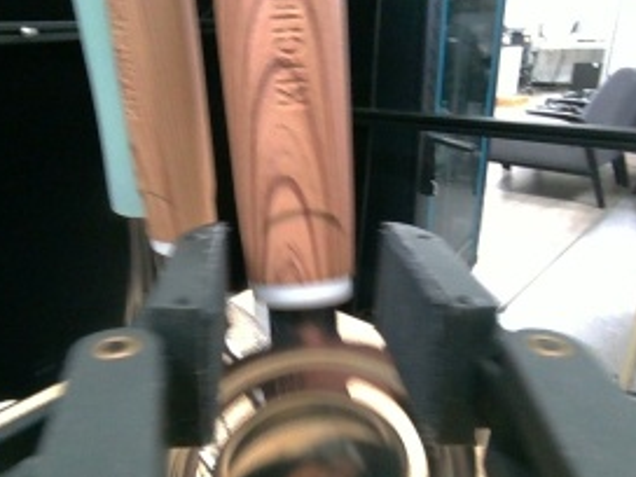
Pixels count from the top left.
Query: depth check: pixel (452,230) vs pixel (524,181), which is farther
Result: Pixel (524,181).
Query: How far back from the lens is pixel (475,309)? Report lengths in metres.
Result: About 0.08 metres.
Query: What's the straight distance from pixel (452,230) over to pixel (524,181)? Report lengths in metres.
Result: About 1.80 metres.
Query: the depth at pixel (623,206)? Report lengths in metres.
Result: About 3.03 metres.
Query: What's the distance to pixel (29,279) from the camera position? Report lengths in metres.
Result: About 1.12 metres.
